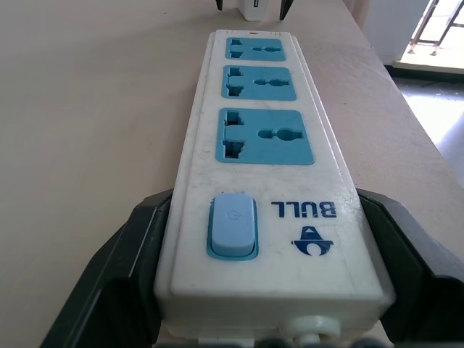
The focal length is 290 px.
[INFO] the power strip located at [271, 254] depth value: 7 cm
[INFO] the power strip located at [271, 254] to the blue switch located at [233, 231] straight line: 1 cm
[INFO] measured depth of the blue switch located at [233, 231]: 7 cm
